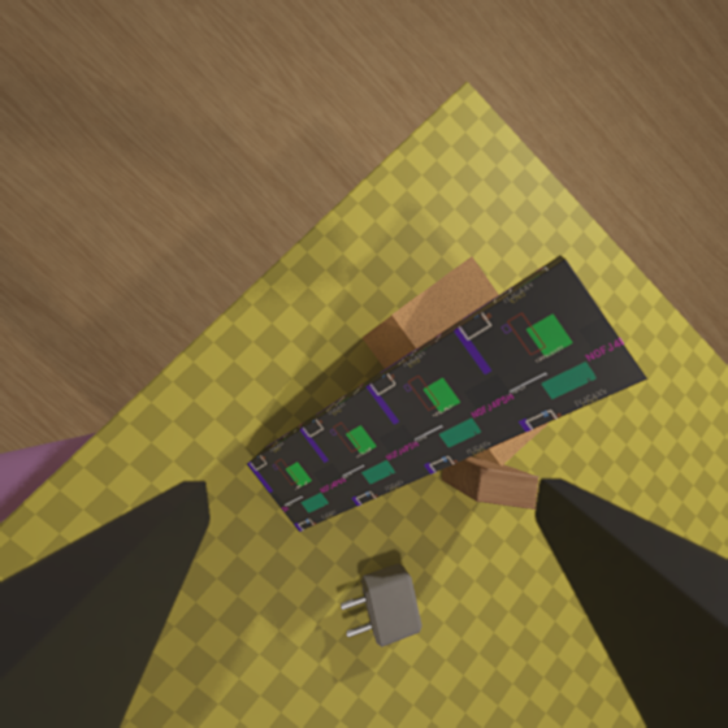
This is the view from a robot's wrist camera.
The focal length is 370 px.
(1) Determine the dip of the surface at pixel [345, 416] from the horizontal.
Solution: 40°
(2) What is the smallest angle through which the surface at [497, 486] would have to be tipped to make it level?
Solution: 0°
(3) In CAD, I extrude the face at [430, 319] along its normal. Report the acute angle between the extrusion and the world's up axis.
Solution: 0°
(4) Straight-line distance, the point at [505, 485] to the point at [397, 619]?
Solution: 0.118 m
